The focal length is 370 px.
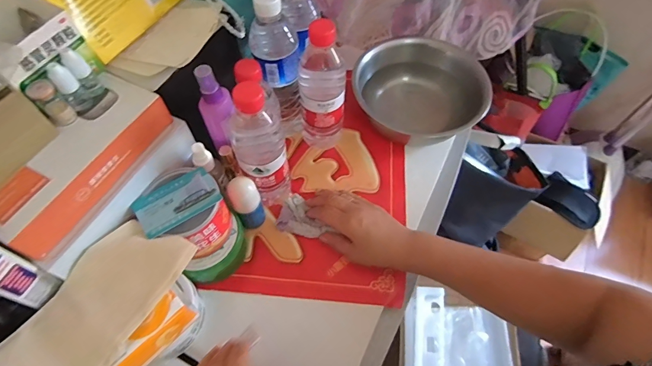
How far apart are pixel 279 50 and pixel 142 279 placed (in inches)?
12.23

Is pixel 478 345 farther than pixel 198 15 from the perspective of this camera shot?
Yes

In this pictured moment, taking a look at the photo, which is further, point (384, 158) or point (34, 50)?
point (384, 158)

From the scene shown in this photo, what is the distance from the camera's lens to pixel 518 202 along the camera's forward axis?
1.00 metres

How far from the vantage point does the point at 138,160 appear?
1.309ft

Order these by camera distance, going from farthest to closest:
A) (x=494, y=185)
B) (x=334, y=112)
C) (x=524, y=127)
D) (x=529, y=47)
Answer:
(x=529, y=47)
(x=524, y=127)
(x=494, y=185)
(x=334, y=112)

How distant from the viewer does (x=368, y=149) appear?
587mm

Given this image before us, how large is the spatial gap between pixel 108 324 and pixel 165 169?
0.563ft

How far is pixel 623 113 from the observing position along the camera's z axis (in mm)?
1464

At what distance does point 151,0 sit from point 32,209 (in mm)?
272

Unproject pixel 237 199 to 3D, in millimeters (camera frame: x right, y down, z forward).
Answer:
(-109, 20, 452)

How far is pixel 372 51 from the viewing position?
0.57 meters

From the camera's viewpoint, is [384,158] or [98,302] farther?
[384,158]

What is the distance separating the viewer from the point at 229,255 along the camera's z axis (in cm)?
45.8

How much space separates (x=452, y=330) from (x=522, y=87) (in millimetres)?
816

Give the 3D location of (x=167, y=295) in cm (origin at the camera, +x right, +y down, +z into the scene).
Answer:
(-15.5, 11.0, 35.8)

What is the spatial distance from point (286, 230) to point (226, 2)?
0.30 metres

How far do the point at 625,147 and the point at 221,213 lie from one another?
1.77m

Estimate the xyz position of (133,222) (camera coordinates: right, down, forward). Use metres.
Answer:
(-0.204, 0.042, 0.388)

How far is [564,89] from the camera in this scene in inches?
49.28

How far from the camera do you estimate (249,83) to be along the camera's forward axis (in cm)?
37.2

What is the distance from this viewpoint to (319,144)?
582mm

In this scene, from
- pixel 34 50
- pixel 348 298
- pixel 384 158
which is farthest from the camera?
pixel 384 158
